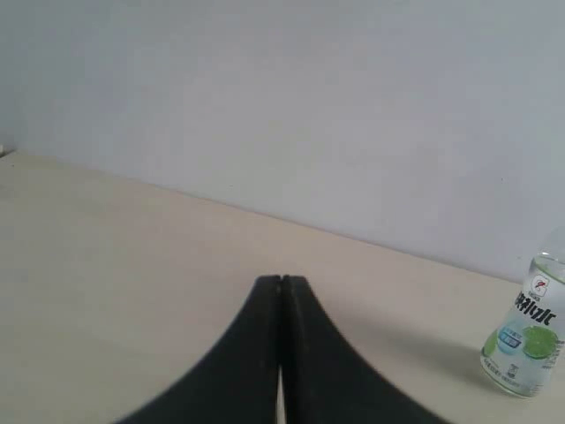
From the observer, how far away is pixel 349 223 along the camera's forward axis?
724 millimetres

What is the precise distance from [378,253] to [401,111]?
0.224m

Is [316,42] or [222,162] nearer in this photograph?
[316,42]

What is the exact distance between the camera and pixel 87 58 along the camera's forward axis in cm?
64.6

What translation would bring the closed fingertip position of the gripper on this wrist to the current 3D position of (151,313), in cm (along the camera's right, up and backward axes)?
(-13.1, -8.9, -31.6)

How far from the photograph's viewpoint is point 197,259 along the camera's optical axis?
0.544m

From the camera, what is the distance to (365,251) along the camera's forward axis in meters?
0.691

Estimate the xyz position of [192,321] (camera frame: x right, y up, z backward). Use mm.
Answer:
(-90, -130, -440)

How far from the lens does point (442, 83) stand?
0.624 metres

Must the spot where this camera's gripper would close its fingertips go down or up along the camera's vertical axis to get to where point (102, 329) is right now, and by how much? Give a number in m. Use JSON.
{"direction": "down", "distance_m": 0.094}

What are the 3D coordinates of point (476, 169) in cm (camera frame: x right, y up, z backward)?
(30.1, 3.6, -67.4)

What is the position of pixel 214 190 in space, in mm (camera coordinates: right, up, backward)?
(-110, 3, -713)

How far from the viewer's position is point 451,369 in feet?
1.571

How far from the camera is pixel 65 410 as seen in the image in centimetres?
32.1

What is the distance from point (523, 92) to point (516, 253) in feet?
0.887

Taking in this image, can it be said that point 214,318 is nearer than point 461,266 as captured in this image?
Yes

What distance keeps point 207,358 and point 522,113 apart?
681 millimetres

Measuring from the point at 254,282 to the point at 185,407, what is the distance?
0.478m

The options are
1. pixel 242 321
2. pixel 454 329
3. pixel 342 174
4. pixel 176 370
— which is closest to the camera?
pixel 242 321

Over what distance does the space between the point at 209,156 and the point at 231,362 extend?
63.1cm

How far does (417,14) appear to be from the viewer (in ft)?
1.928

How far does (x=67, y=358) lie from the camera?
36.2cm

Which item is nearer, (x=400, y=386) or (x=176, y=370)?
(x=176, y=370)

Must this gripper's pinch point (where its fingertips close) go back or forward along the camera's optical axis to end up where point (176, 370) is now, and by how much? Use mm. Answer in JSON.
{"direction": "forward", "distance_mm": 260}

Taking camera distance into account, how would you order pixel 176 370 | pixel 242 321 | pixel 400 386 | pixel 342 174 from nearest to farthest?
pixel 242 321 → pixel 176 370 → pixel 400 386 → pixel 342 174

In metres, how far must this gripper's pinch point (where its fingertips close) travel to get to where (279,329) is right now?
0.025

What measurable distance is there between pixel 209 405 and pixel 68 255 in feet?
1.576
